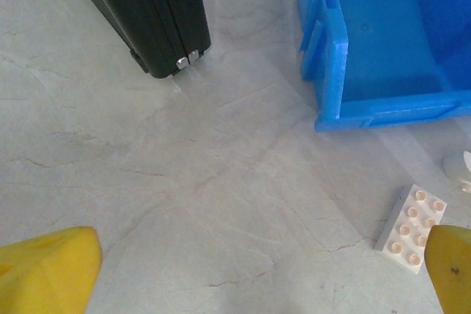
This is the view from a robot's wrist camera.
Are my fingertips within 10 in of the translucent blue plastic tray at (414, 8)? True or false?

False.

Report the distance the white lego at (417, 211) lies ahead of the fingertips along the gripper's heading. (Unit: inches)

Roughly 5.4 in.

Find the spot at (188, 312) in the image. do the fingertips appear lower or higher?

Higher.

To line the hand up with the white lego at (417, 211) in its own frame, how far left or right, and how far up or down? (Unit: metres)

Right: 0.129 m and down: 0.109 m.

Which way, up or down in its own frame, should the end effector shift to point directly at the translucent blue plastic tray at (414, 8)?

Up.

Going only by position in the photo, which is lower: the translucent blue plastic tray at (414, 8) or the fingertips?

The fingertips.

